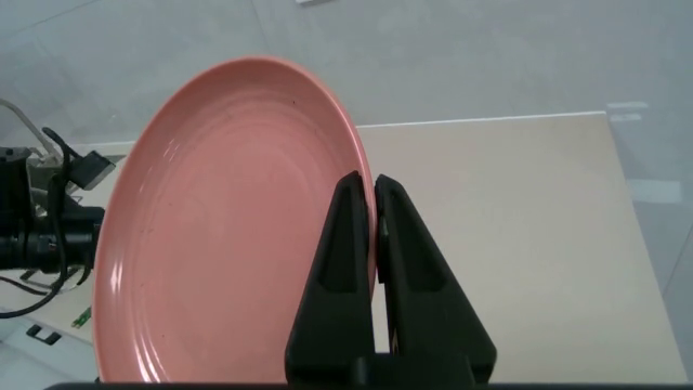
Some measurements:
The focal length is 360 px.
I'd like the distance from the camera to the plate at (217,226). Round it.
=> around 17 centimeters
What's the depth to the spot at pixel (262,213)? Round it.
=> around 16 centimeters
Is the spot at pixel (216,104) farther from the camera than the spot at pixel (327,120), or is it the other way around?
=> the spot at pixel (216,104)
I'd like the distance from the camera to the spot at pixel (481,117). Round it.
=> around 68 centimeters
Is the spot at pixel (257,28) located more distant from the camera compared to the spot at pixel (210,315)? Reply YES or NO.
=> YES
